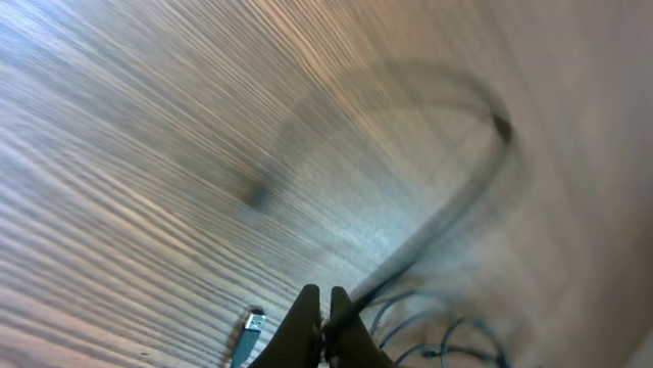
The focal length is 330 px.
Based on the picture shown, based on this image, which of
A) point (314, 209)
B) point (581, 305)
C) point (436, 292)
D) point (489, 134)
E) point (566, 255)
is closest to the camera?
point (314, 209)

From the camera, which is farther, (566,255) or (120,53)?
(566,255)

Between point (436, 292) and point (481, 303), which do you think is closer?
point (436, 292)

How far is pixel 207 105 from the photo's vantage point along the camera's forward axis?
19.2 centimetres

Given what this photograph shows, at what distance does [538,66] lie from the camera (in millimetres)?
318

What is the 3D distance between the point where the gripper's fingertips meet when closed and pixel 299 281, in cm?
17.2

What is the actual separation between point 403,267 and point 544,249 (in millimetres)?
245

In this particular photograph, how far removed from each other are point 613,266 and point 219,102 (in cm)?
69.4

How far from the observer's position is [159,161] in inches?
7.44

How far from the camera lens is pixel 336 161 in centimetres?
24.3

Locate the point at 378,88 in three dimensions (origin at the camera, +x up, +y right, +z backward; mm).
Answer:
(70, 37, -241)

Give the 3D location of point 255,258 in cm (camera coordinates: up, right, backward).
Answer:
(-5.2, -5.1, -23.7)

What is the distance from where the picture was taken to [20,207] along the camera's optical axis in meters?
0.166

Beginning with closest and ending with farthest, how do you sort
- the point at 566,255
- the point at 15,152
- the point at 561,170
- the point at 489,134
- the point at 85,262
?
1. the point at 15,152
2. the point at 85,262
3. the point at 489,134
4. the point at 561,170
5. the point at 566,255

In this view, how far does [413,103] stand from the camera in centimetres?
26.1

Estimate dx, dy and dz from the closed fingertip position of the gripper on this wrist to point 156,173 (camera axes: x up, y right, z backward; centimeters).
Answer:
(4.1, -9.7, -9.5)

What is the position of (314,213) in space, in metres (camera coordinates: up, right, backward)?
(-0.021, -0.009, -0.248)

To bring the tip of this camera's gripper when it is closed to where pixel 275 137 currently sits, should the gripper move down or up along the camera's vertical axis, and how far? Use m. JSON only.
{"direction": "up", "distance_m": 0.065}

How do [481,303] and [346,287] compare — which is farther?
[481,303]

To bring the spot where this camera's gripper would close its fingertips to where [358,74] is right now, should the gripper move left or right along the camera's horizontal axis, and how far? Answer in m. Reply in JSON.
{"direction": "right", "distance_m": 0.023}

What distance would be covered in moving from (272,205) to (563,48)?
32.8 cm

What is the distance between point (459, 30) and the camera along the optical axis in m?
0.260

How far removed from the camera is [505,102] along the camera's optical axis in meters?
0.310

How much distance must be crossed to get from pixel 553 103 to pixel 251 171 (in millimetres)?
326

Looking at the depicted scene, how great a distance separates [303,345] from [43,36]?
0.183 m

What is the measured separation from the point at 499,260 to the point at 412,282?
0.439ft

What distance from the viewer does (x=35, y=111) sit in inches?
6.19
